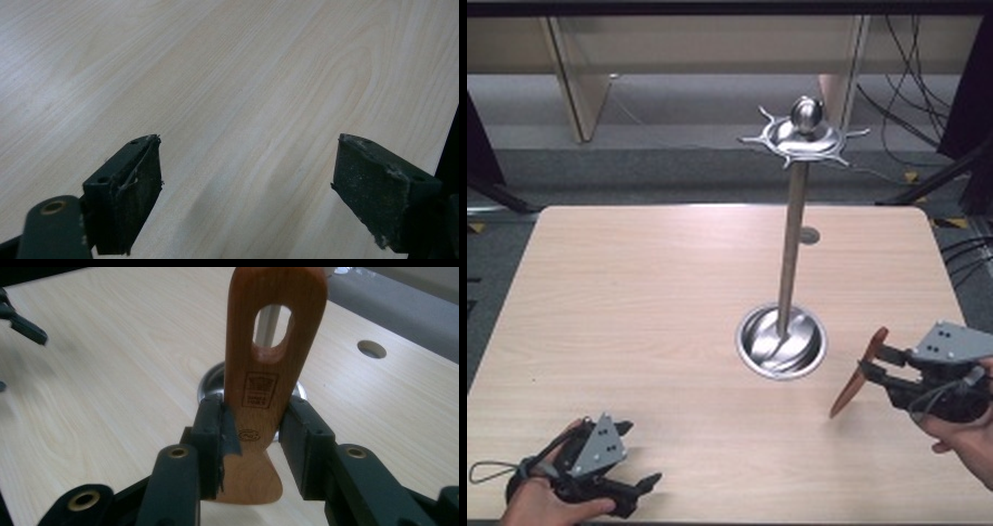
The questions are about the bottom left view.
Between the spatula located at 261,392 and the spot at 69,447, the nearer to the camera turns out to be the spatula located at 261,392.
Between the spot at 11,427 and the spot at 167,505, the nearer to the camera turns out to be the spot at 167,505.
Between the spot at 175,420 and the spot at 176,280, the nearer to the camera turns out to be the spot at 175,420.
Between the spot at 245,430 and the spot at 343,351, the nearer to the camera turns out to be the spot at 245,430.
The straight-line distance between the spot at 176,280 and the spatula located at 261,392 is 0.503 m.
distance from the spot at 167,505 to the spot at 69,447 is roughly 0.271 m
